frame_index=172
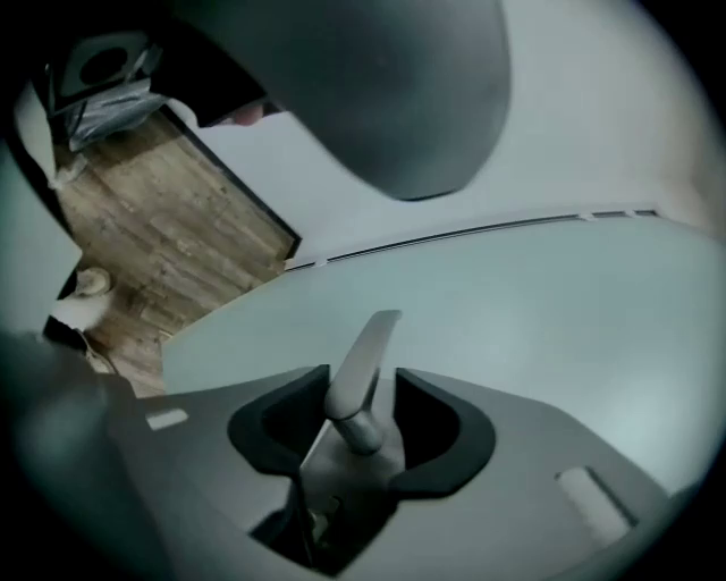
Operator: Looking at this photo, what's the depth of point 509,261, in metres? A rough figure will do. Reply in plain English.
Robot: Close to 0.48 metres.
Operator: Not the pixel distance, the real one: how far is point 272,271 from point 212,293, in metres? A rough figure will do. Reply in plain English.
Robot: I get 0.42 metres.
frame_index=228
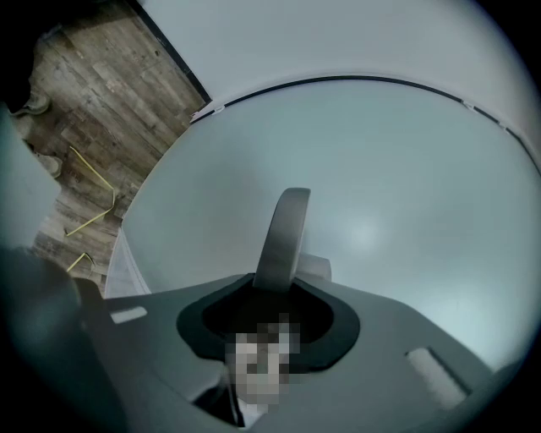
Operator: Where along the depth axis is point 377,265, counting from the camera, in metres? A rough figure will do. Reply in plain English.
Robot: Looks like 0.11 metres.
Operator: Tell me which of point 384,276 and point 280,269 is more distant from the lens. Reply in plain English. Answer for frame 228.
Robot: My answer is point 384,276.
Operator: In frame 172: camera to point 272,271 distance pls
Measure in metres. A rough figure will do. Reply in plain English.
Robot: 1.10 metres, roughly.
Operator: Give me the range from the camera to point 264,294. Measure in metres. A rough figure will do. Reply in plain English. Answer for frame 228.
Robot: Close to 0.08 metres.
